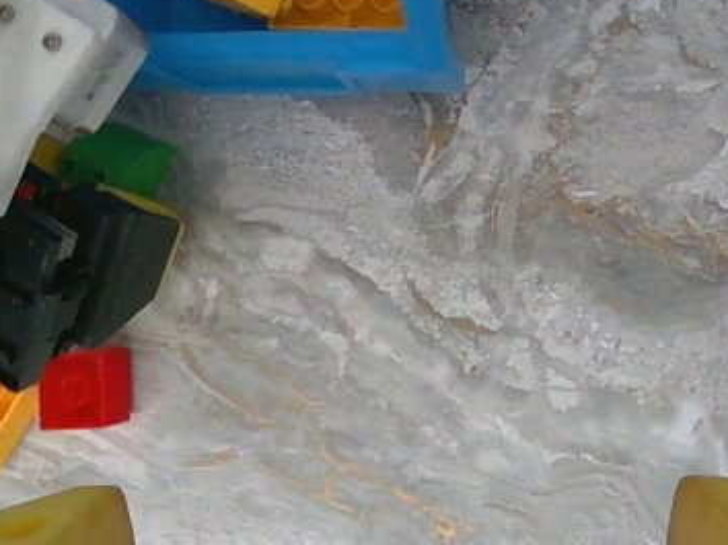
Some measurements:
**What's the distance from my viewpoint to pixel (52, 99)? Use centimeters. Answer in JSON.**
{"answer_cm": 23.7}

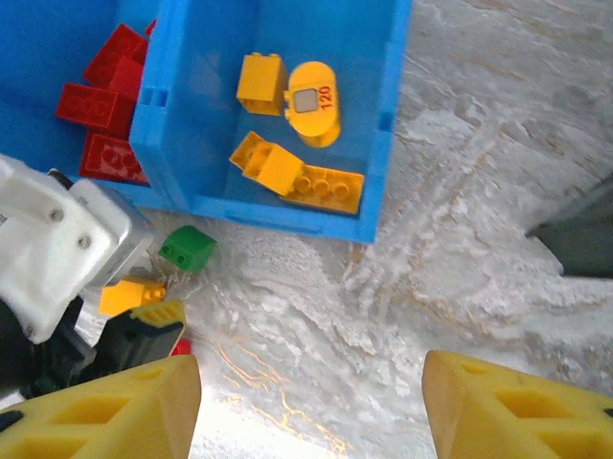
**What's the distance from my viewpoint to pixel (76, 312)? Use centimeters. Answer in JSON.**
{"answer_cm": 20.4}

